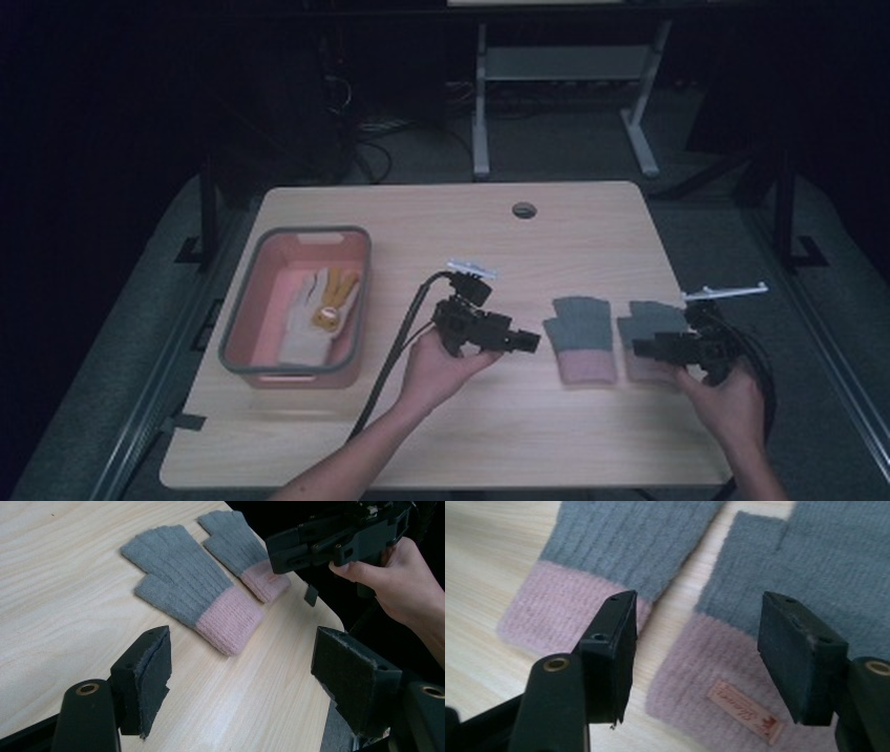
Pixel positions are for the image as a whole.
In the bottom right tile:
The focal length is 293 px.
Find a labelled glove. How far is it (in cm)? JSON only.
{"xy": [847, 564], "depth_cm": 13.6}
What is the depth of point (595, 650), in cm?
6.8
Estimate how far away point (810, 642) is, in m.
0.066
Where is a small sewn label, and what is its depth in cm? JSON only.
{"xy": [744, 712], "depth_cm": 12.0}
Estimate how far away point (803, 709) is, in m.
0.068
